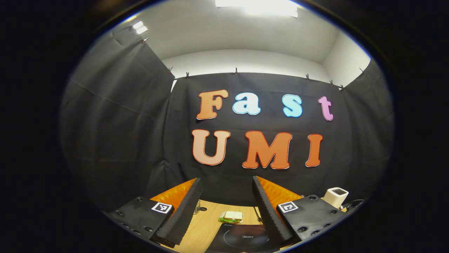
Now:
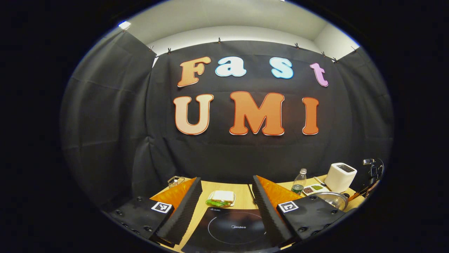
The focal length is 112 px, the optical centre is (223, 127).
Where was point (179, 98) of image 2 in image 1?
[197, 130]
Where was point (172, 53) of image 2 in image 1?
[190, 78]
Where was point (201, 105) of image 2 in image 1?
[219, 140]
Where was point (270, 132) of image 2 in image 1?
[277, 166]
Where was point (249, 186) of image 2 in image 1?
[255, 208]
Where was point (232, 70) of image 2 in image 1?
[248, 108]
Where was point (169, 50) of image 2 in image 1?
[188, 74]
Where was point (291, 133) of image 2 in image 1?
[295, 166]
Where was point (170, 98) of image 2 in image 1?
[188, 128]
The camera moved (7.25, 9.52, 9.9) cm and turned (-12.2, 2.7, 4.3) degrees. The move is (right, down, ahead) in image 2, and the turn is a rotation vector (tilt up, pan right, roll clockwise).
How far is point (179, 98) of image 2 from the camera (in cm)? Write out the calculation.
Same point in image 1: (197, 130)
Lens distortion: too large to triangulate
Estimated depth ≈ 74.6 cm
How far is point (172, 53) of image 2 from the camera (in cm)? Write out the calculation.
Same point in image 1: (190, 78)
Lens distortion: too large to triangulate
Estimated depth ≈ 77.9 cm
